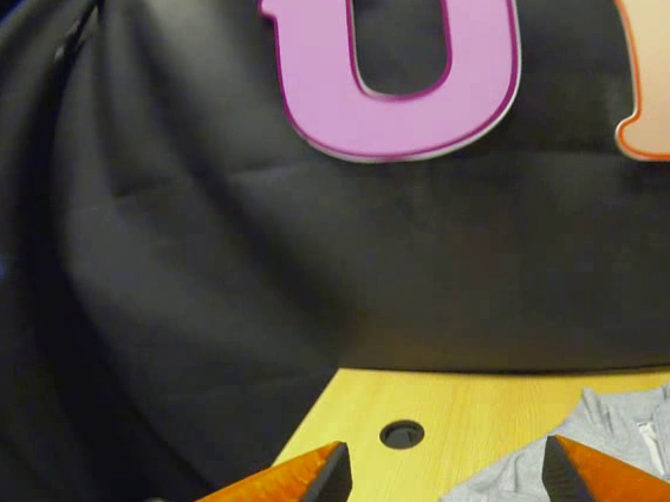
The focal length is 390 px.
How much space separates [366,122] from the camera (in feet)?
1.266

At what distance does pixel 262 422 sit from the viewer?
22.32 inches

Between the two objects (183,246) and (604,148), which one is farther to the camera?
(183,246)

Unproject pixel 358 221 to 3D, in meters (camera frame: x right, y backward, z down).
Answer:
(0.026, -0.433, -0.038)

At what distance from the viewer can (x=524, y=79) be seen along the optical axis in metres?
0.309

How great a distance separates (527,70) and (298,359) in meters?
0.508

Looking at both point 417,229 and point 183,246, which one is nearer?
point 417,229

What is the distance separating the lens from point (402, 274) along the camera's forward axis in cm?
43.9

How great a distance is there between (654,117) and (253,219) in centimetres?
47.7

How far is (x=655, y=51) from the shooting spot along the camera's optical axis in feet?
0.773

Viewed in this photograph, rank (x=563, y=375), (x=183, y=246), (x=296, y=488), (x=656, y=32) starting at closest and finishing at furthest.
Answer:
(x=296, y=488)
(x=656, y=32)
(x=563, y=375)
(x=183, y=246)

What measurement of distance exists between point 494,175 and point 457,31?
0.183m

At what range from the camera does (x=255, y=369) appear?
54.2 cm

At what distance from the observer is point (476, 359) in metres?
0.443

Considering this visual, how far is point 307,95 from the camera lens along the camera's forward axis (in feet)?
1.312

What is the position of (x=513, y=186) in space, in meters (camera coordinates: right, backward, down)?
(0.181, -0.358, -0.081)

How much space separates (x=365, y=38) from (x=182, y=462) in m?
0.873

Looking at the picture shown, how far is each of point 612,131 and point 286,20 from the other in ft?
1.305

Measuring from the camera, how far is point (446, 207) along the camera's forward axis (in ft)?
1.286

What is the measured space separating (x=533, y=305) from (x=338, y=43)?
1.358ft

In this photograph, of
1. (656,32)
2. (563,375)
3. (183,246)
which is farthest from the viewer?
(183,246)

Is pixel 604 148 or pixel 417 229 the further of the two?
pixel 417 229

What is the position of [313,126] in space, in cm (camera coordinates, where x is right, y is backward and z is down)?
(-3.2, -40.9, -15.7)
